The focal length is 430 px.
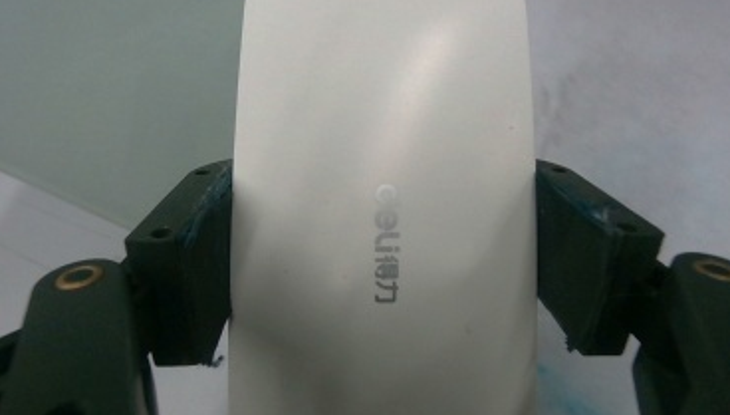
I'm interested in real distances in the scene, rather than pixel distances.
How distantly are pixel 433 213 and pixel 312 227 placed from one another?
2.5 cm

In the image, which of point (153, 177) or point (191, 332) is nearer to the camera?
point (191, 332)

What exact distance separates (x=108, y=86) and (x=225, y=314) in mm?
96

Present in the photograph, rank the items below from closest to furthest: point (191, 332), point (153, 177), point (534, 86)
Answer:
point (191, 332) < point (153, 177) < point (534, 86)

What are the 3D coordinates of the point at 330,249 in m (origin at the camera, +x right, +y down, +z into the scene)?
(-0.007, 0.008, 0.087)

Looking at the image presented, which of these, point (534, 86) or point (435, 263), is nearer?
point (435, 263)

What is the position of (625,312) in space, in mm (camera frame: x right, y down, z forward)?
(43, 17, 71)

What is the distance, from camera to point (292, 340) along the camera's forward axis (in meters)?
0.088

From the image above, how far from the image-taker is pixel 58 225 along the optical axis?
26.9cm

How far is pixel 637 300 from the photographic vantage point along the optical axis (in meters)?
0.070

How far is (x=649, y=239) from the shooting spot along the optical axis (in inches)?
2.62

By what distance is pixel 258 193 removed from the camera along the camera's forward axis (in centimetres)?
8.8

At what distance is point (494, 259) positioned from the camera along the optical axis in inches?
3.51

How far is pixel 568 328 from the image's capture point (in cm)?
8.0

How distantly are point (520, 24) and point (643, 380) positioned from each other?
0.227ft

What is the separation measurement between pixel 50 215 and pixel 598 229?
0.318m

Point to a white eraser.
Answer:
[381, 225]

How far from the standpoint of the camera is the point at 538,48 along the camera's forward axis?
213mm
